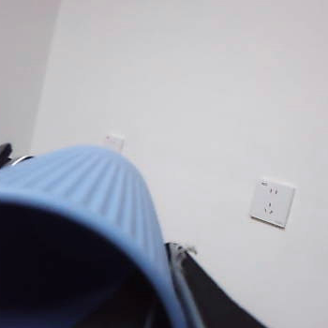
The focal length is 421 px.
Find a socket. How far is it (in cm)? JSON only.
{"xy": [272, 200], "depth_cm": 90.1}
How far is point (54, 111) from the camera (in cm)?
122.2
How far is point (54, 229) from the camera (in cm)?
18.3
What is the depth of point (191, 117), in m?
1.002
